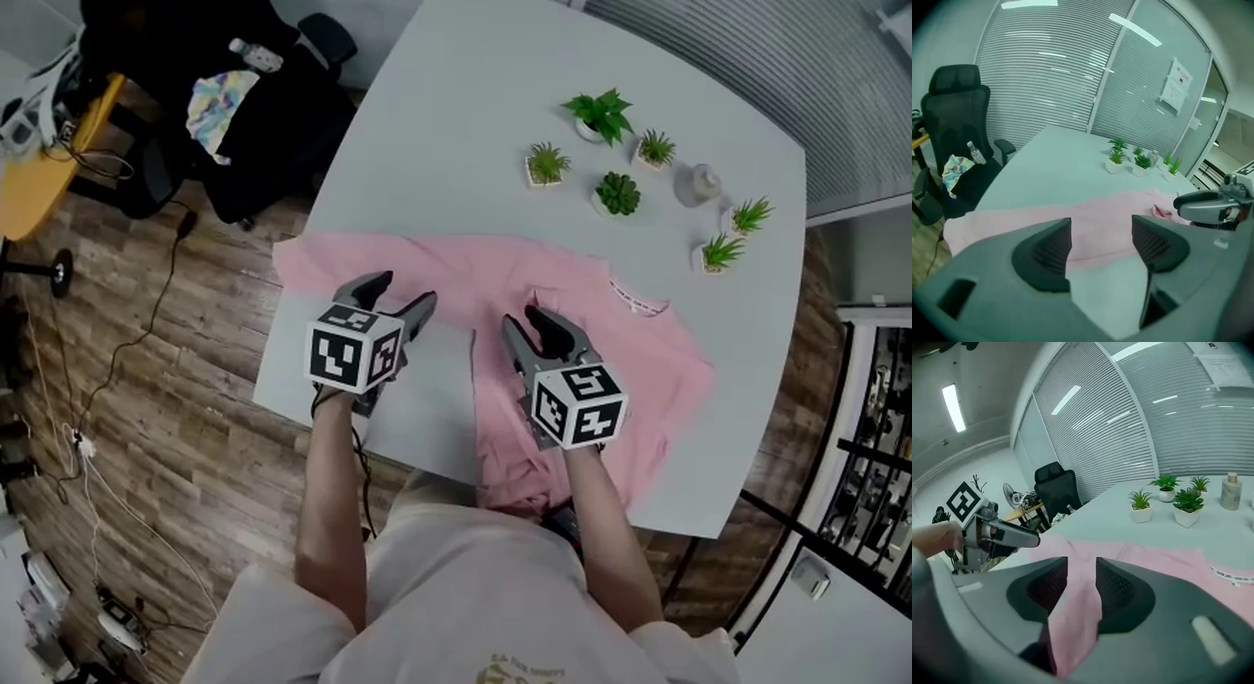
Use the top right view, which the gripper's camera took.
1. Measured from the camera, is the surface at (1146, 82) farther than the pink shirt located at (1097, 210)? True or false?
true
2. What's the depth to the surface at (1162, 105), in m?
approximately 0.669 m
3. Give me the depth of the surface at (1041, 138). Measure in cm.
approximately 48.5 cm
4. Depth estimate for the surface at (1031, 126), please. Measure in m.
approximately 0.748 m
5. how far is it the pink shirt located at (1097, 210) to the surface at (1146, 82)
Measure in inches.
approximately 39.9 in
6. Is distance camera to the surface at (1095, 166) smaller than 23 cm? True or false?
false
